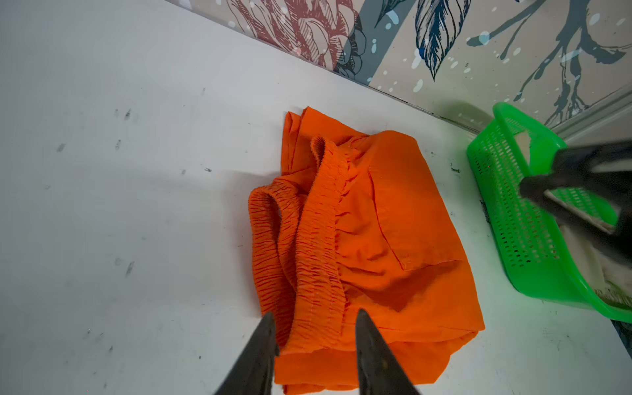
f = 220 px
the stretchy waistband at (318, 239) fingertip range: 5.2 inches
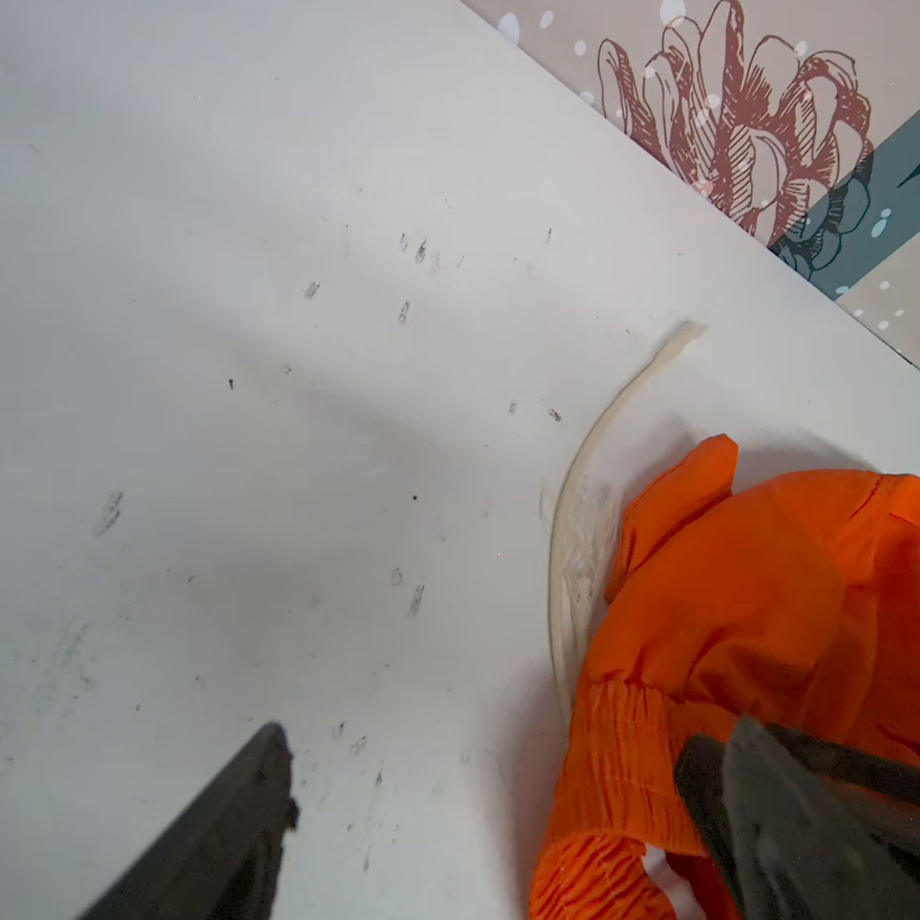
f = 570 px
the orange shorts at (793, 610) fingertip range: 7.3 inches
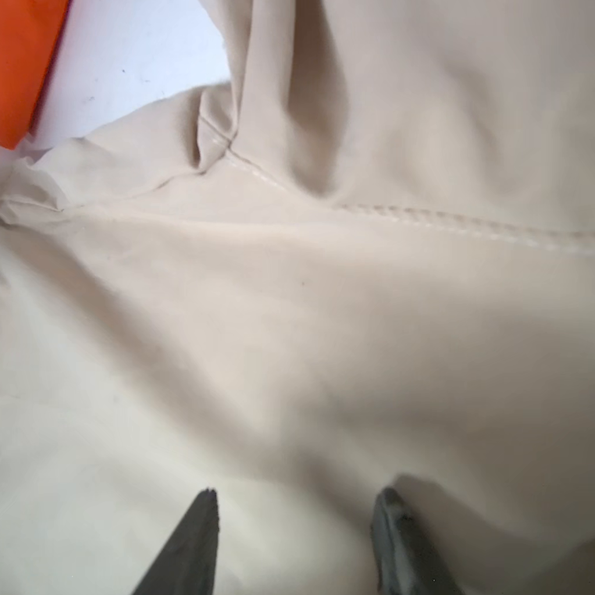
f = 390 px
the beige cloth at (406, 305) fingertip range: 2.1 inches
